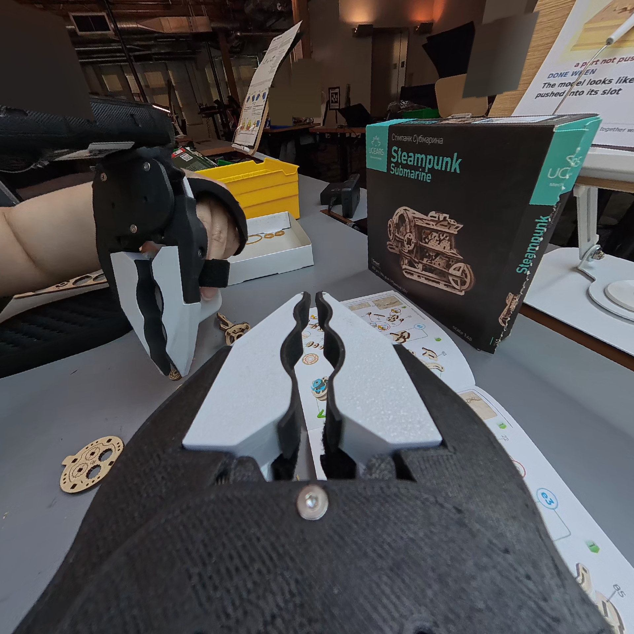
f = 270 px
lens-to-surface at x=204, y=342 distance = 299 mm
real distance the surface at x=204, y=342 to the surface at x=451, y=410 = 280 mm
the surface at x=390, y=368 depth value = 86 mm
